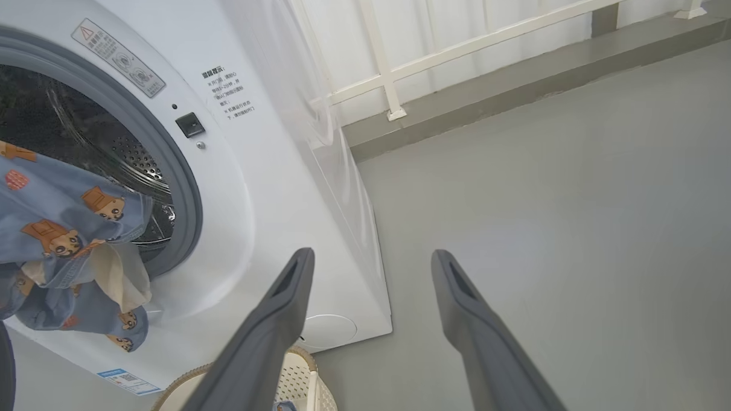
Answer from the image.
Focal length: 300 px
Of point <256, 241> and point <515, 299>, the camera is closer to point <256, 241>.
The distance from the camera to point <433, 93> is 46in.
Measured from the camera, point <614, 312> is 17in away.
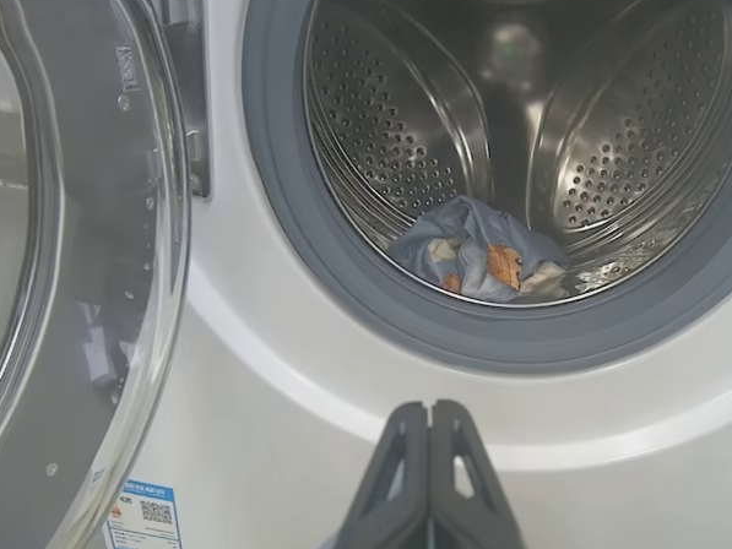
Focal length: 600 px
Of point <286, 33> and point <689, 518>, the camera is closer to point <286, 33>.
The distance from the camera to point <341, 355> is 17in.
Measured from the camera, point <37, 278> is 11in away.
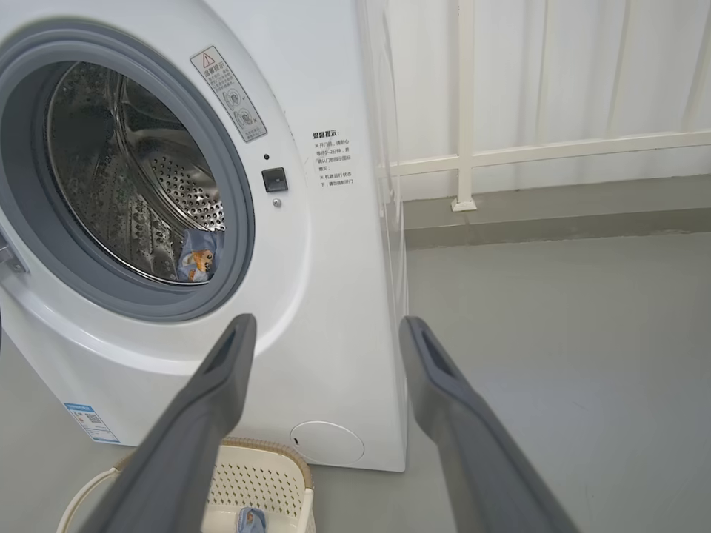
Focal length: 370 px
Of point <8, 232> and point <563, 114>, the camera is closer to point <8, 232>.
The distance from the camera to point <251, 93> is 12in.
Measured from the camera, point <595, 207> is 41in away.
